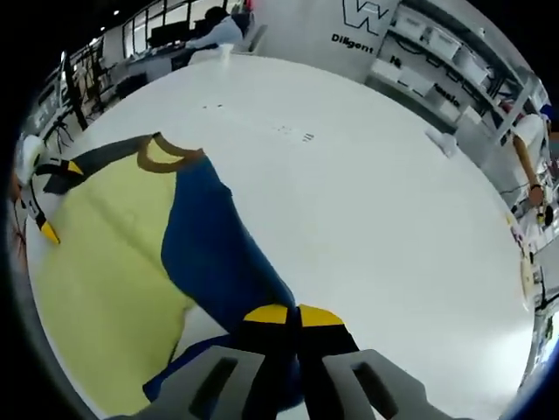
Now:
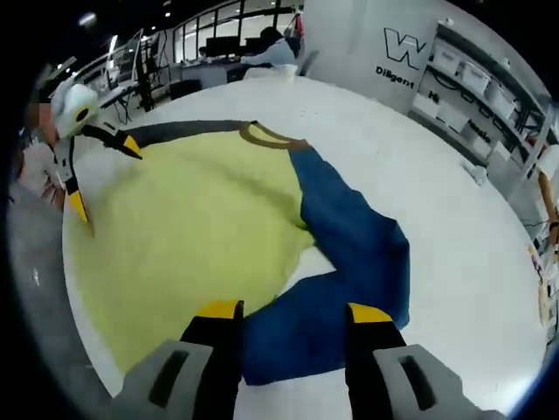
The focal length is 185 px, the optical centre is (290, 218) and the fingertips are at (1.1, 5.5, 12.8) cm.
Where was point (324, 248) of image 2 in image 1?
[207, 311]
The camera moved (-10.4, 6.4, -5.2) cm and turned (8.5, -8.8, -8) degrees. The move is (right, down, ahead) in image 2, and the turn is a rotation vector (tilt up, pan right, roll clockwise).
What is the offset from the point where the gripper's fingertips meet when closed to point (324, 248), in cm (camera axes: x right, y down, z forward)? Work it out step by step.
In image 1: (207, 311)
Lens distortion: too large to triangulate
Estimated depth ≈ 18.9 cm
Right of the camera ≈ 3.6 cm
Down from the camera ≈ 3.2 cm
From the fingertips = (right, down, depth) - fingertips = (3.6, 3.2, 18.9) - (1.1, 5.5, 12.8) = (2.5, -2.3, 6.1) cm
Would closing now pinch that exact spot? no
